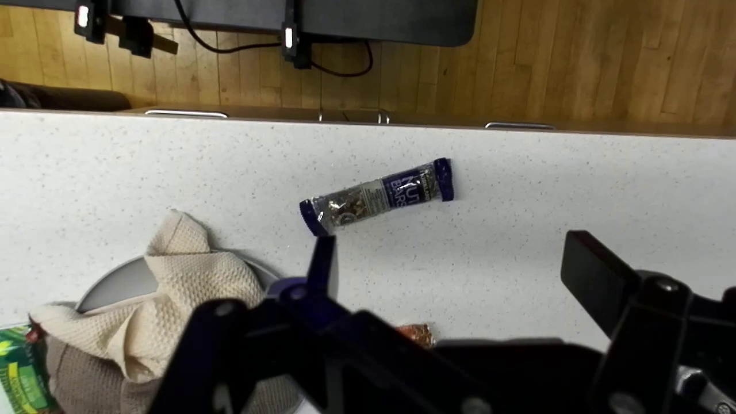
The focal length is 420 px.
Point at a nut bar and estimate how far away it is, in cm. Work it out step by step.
Pixel: (377, 196)
Edges: (315, 218), (452, 177)
Apparent size = sqrt((452 - 315)**2 + (218 - 177)**2) = 143 px
Real size ~ 15.0 cm
Distance from the camera = focal length * real size / apparent size = 420 * 15.0 / 143 = 44.1 cm
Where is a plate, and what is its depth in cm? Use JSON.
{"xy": [117, 284], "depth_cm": 43.7}
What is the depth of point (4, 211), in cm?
41.3
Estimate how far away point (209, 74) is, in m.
1.222
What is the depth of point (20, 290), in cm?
43.7
